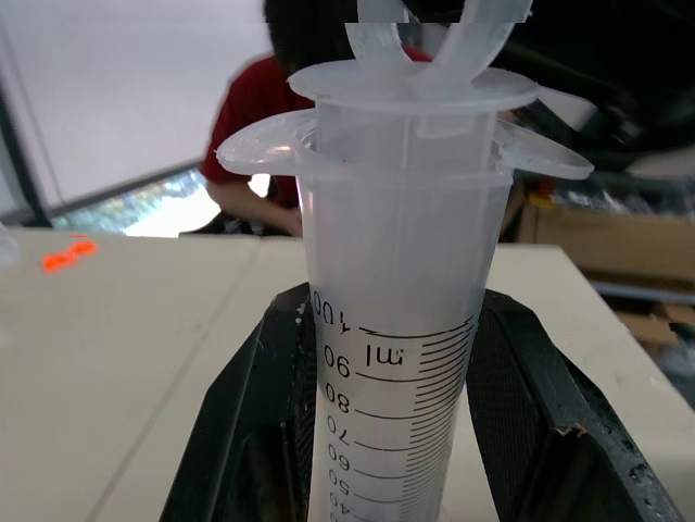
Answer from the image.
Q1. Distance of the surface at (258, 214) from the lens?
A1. About 933 millimeters.

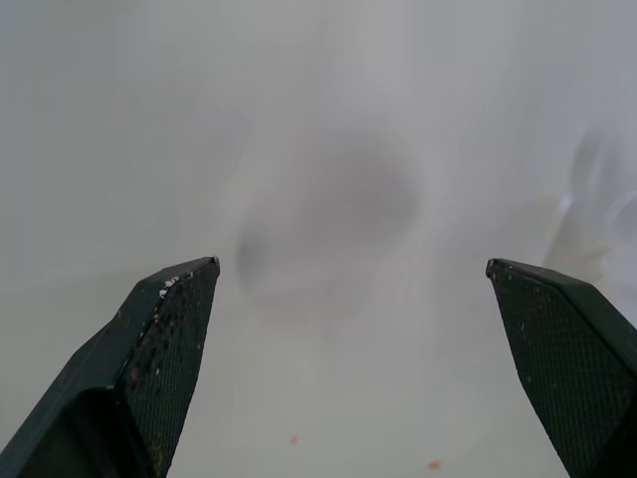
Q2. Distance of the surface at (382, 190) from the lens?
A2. About 128 millimeters.

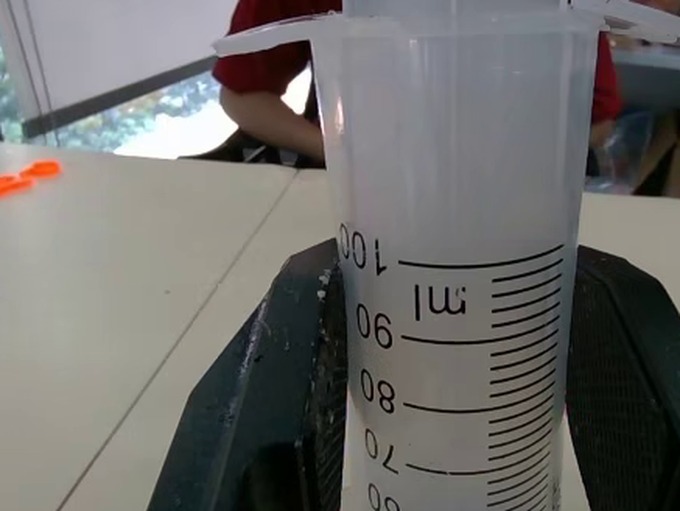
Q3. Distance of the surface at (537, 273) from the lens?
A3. About 75 millimeters.

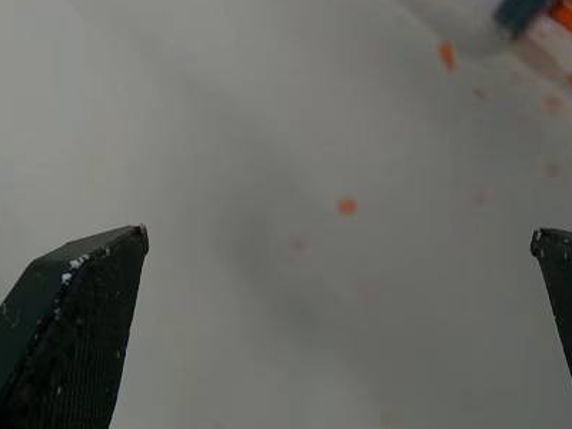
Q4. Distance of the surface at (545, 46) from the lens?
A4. About 199 millimeters.

